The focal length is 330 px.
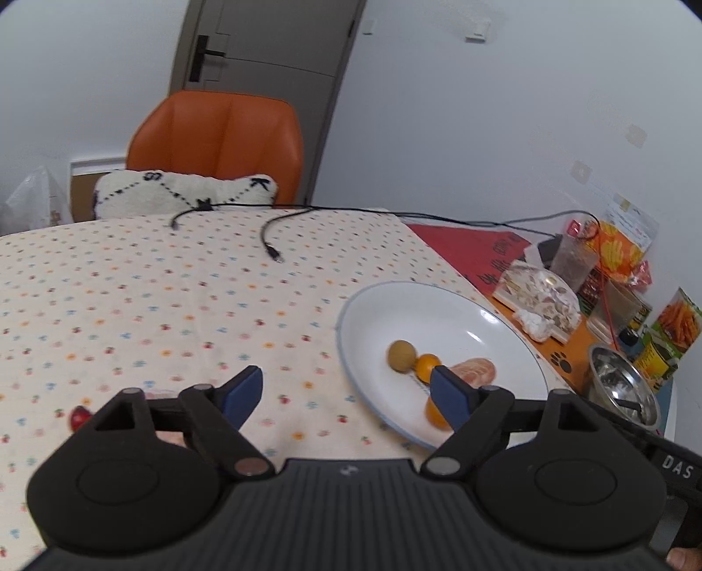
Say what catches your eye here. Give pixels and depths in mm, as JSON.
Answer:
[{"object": "peeled citrus segment", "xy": [476, 371], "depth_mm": 269}, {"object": "green-brown fruit", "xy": [402, 352], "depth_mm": 268}, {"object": "dotted tablecloth", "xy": [145, 298], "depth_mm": 269}]

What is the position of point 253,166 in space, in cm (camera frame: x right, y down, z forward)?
(-24.4, -32.5, 76.9)

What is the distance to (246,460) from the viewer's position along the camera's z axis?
0.194 feet

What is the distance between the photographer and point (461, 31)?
2.779 ft

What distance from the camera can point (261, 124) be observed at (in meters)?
0.735

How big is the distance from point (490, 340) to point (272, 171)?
25.44 inches

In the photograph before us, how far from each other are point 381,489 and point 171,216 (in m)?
0.462

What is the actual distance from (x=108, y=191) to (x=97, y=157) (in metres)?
0.888

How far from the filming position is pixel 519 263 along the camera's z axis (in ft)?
1.488

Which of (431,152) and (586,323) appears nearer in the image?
(586,323)

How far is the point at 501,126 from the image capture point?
0.832 meters

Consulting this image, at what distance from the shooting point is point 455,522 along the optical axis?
0.043 metres

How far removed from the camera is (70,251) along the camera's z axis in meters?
0.284

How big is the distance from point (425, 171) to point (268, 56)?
0.959m

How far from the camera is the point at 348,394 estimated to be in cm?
25.1

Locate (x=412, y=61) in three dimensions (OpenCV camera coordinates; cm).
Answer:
(25.9, -94.5, 106.7)

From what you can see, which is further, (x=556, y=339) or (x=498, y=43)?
(x=498, y=43)

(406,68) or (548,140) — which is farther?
(406,68)
